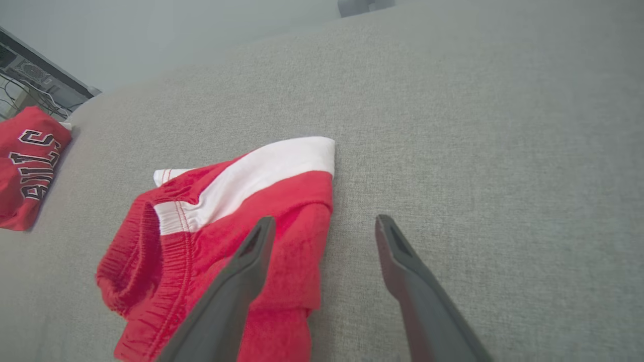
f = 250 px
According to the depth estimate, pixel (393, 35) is 24 cm from the camera.
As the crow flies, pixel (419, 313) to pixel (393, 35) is 25 cm.
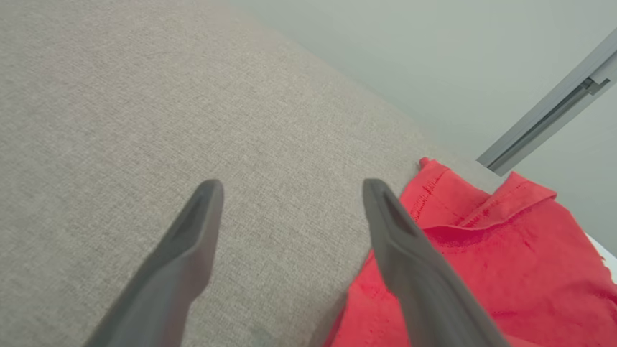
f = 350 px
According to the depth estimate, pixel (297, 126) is 26 cm from the camera.
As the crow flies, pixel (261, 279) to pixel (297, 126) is 13 cm.
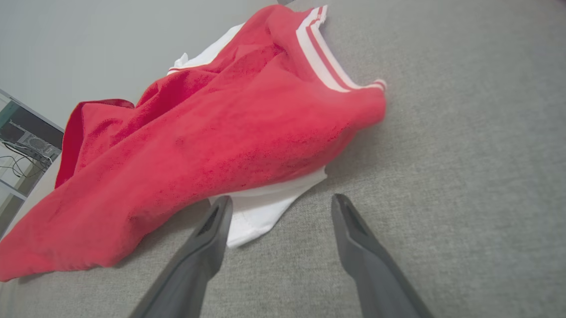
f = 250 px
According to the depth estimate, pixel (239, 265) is 13 cm from the camera.
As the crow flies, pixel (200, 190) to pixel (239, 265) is 4 cm.
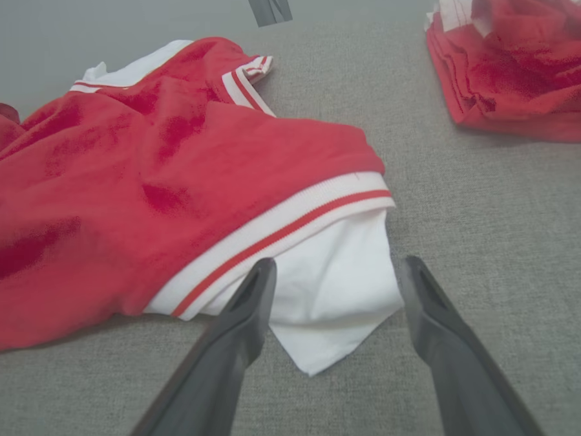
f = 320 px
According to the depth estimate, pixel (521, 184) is 14 cm from the camera.
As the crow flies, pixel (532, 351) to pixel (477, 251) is 4 cm.
